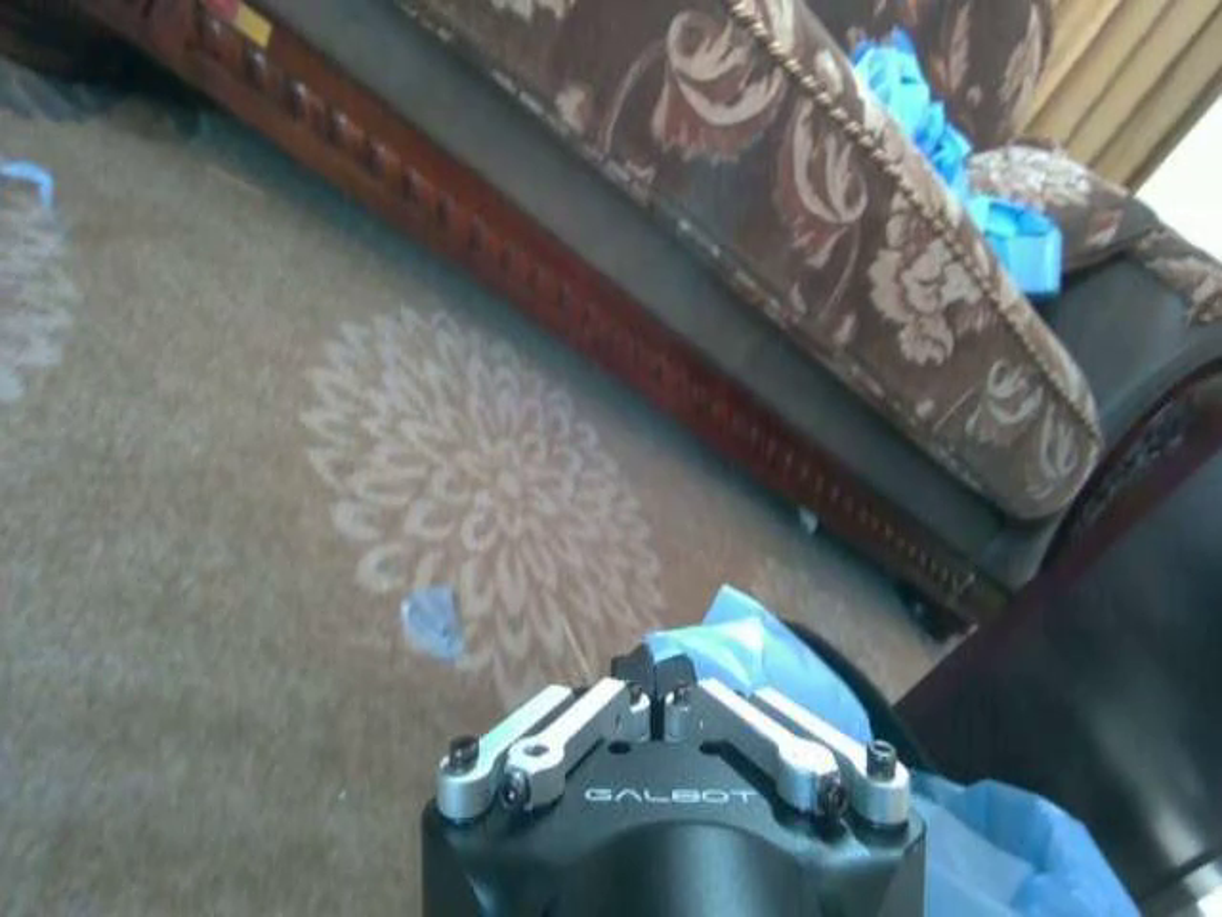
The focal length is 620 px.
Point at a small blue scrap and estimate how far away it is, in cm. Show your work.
Position in the image: (430, 610)
Endpoints: (403, 632), (459, 620)
Apparent size = sqrt((459 - 403)^2 + (632 - 620)^2) = 57 px
True size: about 5.1 cm
Depth = focal length * true size / apparent size = 620 * 5.1 / 57 = 55.5 cm
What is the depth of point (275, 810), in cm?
38.3
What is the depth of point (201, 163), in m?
0.654
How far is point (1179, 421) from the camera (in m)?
1.101
